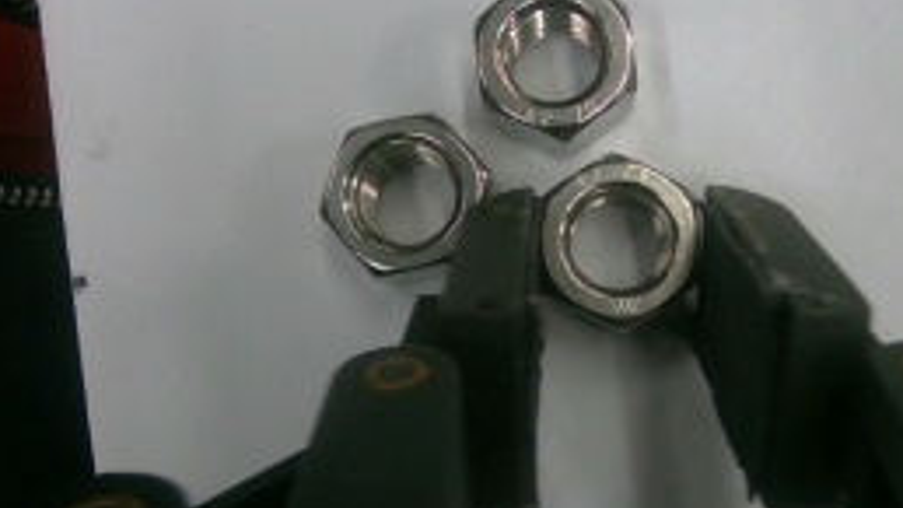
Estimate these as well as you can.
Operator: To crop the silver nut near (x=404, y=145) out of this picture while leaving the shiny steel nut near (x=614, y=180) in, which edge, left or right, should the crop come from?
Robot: left
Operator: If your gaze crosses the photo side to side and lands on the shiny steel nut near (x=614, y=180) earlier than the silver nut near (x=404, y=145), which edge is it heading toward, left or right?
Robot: left
